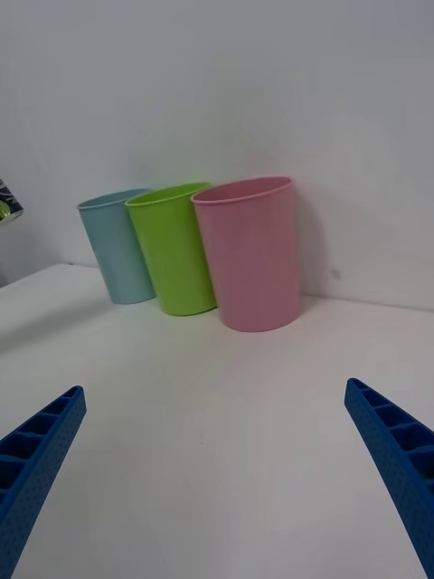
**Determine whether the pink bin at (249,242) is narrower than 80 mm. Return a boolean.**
False

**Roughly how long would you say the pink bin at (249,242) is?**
Roughly 249 mm.

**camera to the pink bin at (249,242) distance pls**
Roughly 485 mm.

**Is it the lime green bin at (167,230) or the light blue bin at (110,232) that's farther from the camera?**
The light blue bin.

